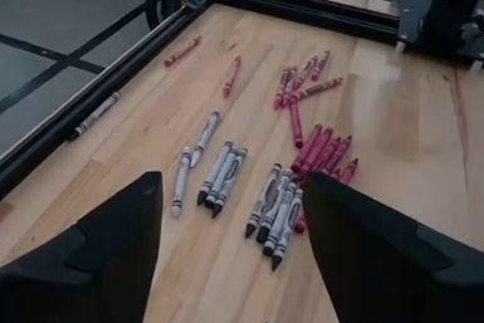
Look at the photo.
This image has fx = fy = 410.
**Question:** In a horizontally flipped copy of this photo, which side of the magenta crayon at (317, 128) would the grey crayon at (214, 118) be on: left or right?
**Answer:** Right

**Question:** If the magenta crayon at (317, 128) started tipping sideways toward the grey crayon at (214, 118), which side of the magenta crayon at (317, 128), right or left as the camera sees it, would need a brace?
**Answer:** Left

